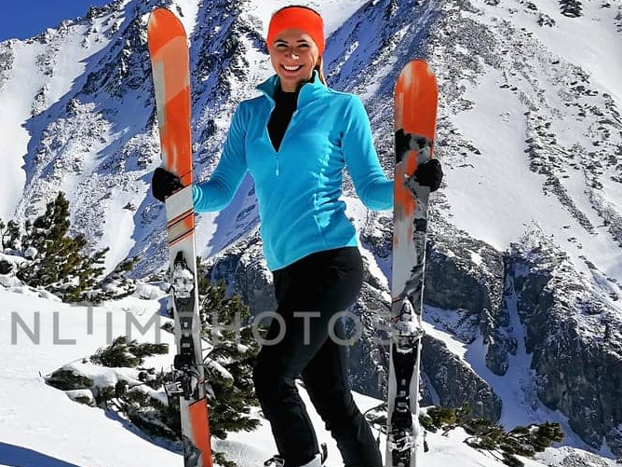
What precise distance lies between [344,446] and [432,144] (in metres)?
1.91

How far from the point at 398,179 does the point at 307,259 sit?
31.1 inches

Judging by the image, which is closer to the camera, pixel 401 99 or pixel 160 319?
pixel 401 99

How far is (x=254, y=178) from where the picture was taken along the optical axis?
4.58 meters

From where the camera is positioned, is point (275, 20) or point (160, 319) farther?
point (160, 319)

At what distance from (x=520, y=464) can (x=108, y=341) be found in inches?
175

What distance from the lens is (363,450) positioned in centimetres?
410

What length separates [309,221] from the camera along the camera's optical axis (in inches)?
167

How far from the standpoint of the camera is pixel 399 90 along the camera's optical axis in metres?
4.99

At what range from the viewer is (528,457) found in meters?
8.22

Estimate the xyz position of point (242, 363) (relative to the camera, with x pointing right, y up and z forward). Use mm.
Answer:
(-635, -1217, 6558)

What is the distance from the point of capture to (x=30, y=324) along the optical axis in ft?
24.6

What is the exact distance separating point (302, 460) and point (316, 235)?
1.29 metres

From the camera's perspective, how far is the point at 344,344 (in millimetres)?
4236

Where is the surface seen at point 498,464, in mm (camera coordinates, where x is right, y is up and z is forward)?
(1809, -2277, 7189)

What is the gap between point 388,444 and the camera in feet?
13.4

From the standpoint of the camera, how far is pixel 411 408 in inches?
166

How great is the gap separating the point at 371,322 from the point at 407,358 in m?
68.6

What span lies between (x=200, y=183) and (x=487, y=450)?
4.67 m

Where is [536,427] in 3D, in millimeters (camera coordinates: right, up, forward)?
(2839, -2510, 9545)
